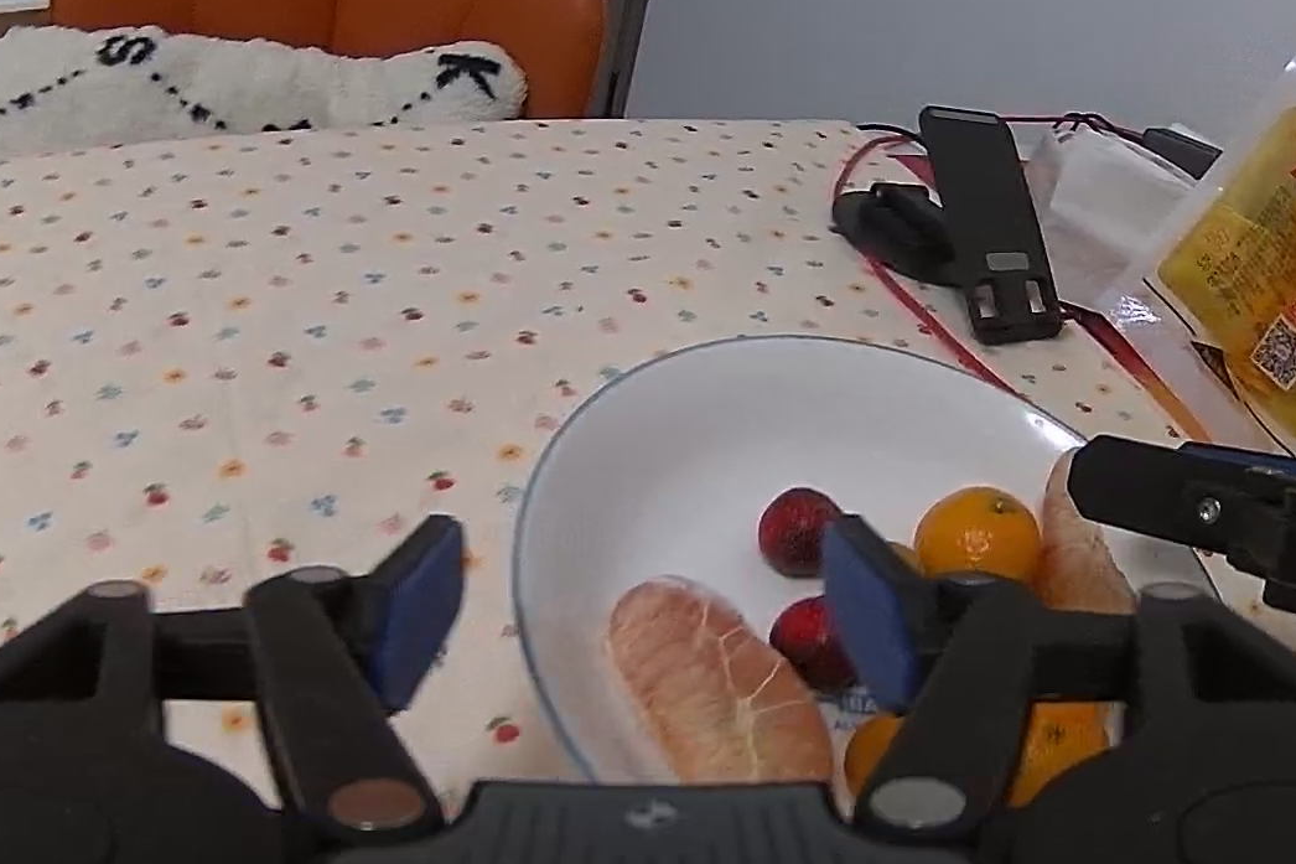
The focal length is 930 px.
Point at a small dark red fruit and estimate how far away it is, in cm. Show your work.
Pixel: (798, 513)
Edges: (780, 573), (809, 488)
Size in the image = sqrt((809 - 780)^2 + (573 - 488)^2) = 90 px
Actual size: about 2.5 cm
Distance from the camera = focal length * actual size / size in the image = 930 * 2.5 / 90 = 25.8 cm
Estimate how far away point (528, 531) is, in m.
0.210
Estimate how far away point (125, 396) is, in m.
0.266
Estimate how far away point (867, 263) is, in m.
0.436
